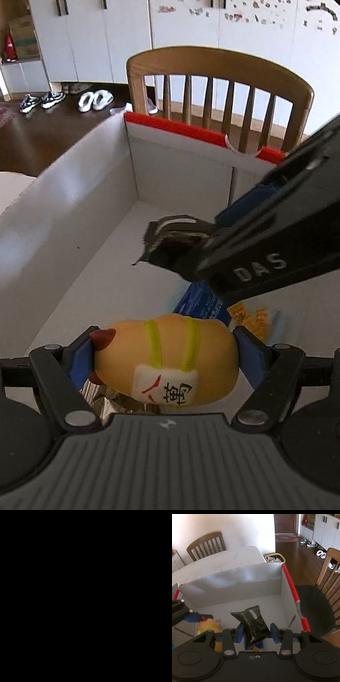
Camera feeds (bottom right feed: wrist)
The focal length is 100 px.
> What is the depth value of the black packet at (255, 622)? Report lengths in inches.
5.4 in
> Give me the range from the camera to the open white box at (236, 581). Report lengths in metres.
0.215 m
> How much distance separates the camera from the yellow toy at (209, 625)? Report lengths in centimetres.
14.4 cm
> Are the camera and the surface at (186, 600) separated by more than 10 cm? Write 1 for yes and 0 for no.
1
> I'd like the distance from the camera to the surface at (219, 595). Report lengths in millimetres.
247 mm
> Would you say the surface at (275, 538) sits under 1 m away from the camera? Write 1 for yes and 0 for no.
0
